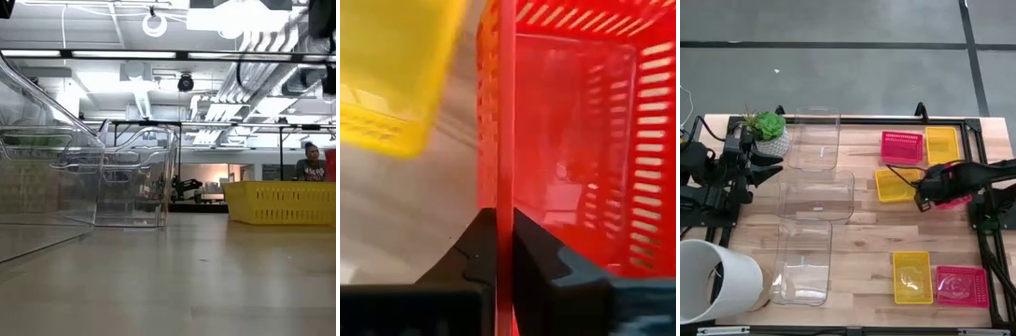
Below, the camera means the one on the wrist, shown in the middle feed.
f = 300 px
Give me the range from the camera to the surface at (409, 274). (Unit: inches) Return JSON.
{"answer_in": 8.0}
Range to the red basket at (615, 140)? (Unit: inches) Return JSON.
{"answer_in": 8.6}
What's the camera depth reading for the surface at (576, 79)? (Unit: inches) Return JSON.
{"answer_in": 8.1}
